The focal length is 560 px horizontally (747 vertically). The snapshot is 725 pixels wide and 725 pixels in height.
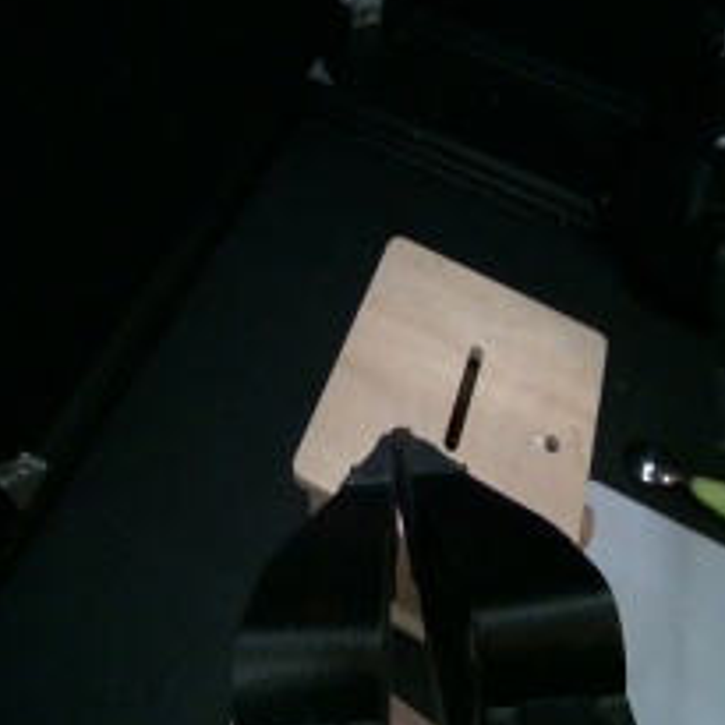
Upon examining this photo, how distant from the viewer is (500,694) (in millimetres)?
70

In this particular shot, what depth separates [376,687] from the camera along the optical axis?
69 millimetres

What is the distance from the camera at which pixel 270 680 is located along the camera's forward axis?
2.76 inches

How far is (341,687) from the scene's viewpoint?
7.0 centimetres

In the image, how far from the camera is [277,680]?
7.0 centimetres

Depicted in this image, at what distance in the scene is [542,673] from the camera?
0.069 m

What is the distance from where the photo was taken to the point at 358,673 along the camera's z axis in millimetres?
70

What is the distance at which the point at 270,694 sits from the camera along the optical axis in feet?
0.229
